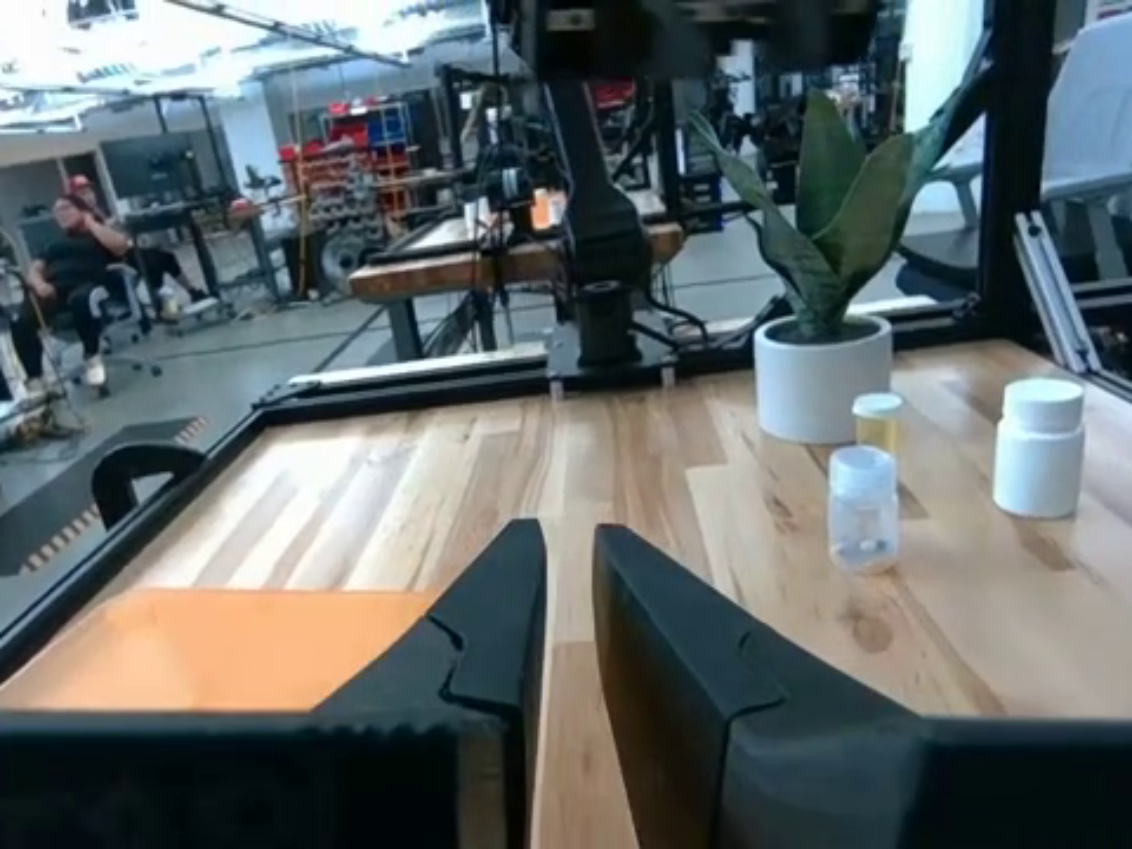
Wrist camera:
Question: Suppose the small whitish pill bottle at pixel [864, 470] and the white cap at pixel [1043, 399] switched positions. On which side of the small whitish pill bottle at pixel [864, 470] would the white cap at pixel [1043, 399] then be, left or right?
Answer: left

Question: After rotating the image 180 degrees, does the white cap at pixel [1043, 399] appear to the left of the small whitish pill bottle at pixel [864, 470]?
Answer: yes

